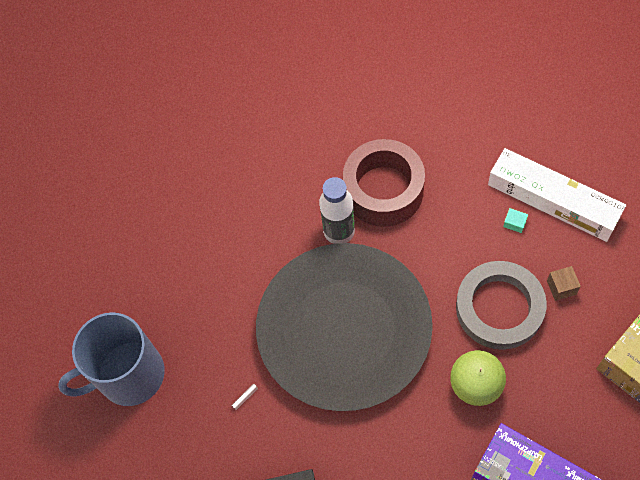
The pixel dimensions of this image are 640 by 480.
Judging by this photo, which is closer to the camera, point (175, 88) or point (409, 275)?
point (409, 275)

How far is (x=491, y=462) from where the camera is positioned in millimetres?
1096

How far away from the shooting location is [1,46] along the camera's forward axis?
1471 millimetres

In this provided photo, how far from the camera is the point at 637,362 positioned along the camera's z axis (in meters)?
1.145

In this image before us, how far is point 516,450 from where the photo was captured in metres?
1.100

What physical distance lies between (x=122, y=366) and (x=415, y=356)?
38.5cm

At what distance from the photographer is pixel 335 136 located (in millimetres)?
1366

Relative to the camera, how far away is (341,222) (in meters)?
1.232

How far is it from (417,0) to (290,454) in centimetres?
72.2

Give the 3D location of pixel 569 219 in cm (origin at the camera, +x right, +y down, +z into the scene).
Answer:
(33.9, -2.8, 127.4)

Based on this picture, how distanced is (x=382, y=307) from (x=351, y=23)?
46.8 cm

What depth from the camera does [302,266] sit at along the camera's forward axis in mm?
1266

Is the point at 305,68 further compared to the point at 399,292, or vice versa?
the point at 305,68

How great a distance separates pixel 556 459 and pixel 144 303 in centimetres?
57.2

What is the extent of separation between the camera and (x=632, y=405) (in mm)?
1179

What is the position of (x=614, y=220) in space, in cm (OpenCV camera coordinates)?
(38.9, -2.6, 124.1)

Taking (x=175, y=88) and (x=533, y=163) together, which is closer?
(x=533, y=163)

